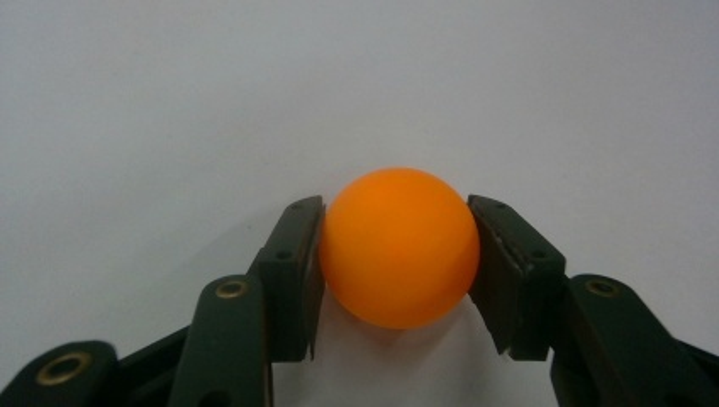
distance camera the loose ball at (399, 248)
Report lengths in cm. 6.7
does point (477, 92) exceed 40 centimeters in distance from the camera
(yes/no) No
what depth is point (304, 26) at
Report lengths in cm. 17.4
am i right that point (699, 146) is further from camera than point (300, 301)
(yes/no) Yes
the depth at point (457, 90), in cm? 16.4
Between the loose ball at (399, 248) and point (431, 136), how far is it, in cm? 9.1
Measure how far point (304, 26) and point (477, 92) are from each other. Report lengths in cm. 8.7
Which is more close to camera, point (660, 65) or point (431, 136)? point (431, 136)
